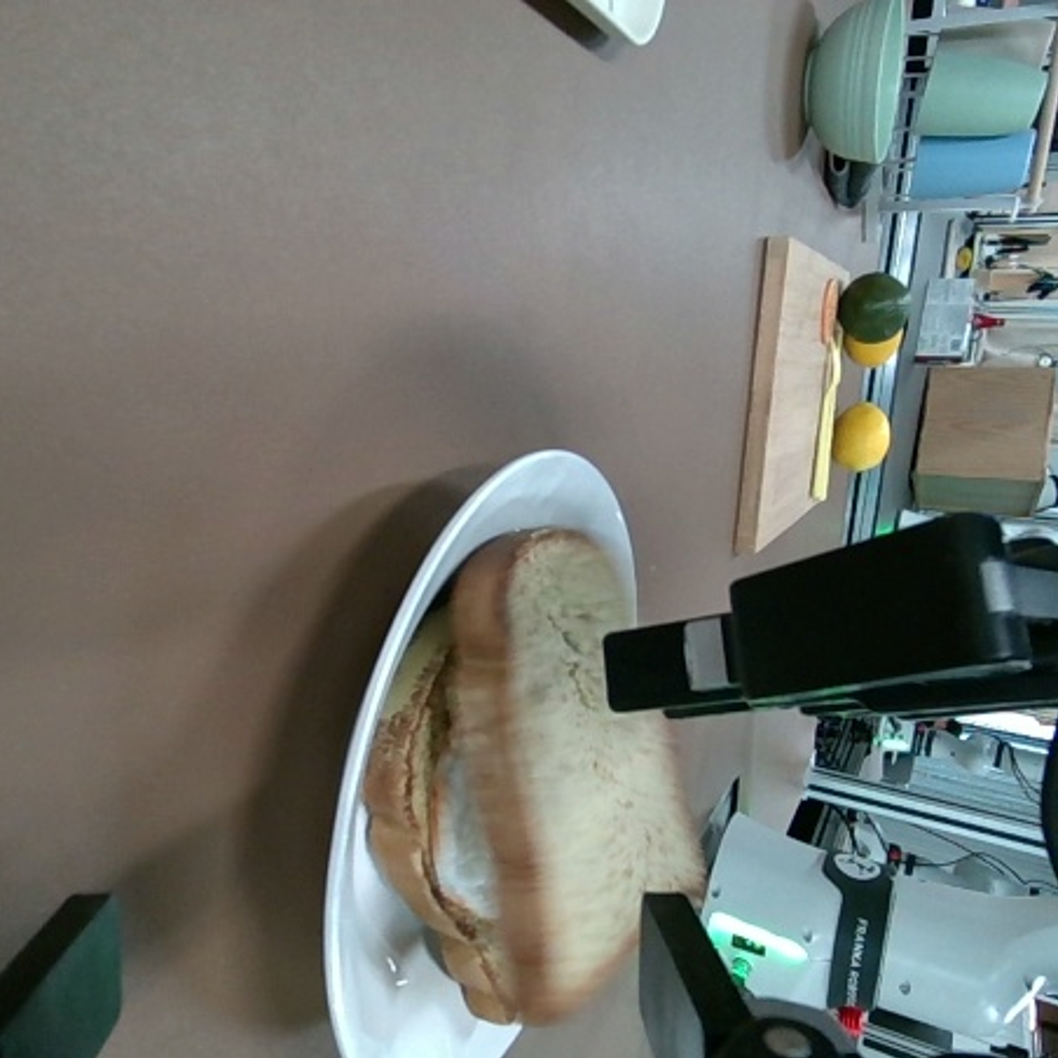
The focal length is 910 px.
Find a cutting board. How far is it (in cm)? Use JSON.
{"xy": [787, 387], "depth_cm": 72.6}
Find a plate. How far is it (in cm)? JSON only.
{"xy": [413, 1047], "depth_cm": 28.3}
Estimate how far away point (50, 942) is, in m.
0.131
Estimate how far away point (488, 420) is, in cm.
32.4
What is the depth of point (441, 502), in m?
0.304
